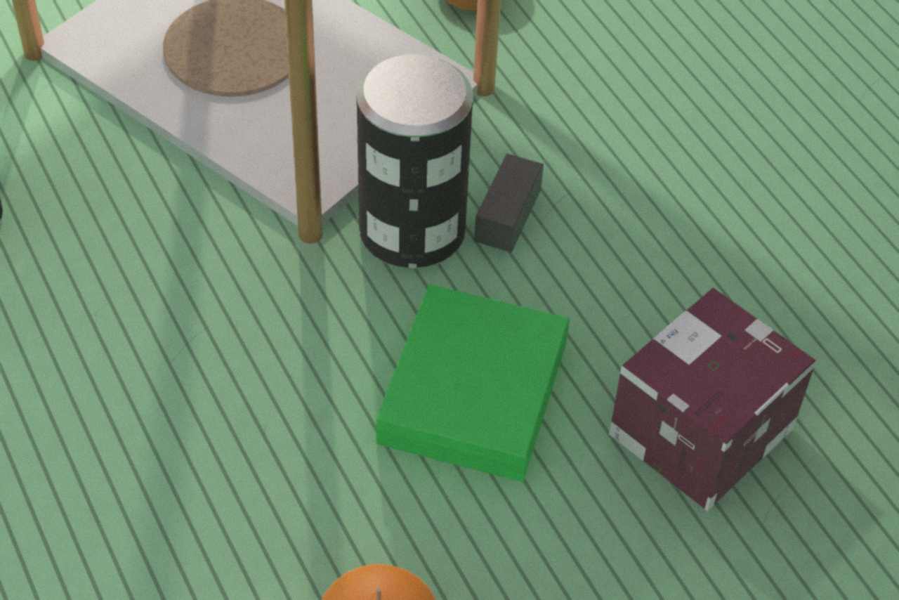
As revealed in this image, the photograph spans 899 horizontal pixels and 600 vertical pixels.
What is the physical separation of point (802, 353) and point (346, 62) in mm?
387

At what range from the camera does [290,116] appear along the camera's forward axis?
1.071 meters

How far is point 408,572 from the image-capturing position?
815 millimetres

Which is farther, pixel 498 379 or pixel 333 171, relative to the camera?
pixel 333 171

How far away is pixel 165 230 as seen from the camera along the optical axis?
101.8cm

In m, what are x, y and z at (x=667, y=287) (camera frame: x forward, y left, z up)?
(1.001, -0.133, 0.008)

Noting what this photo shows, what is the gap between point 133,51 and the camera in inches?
43.53

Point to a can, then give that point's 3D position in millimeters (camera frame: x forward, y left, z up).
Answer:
(413, 159), at (925, 20, 79)

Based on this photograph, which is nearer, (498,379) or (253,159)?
(498,379)

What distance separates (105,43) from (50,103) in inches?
2.30

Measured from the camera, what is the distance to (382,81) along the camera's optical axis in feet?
3.057

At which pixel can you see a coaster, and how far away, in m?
(228, 47), 1.105 m

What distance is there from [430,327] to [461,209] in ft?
0.269

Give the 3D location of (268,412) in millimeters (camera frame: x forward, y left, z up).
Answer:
(934, 103, -64)

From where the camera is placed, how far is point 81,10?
1130mm

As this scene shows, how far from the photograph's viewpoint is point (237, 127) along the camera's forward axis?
41.86 inches

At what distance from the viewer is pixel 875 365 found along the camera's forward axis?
968 mm

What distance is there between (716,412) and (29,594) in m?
0.370

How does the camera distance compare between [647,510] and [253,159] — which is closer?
[647,510]
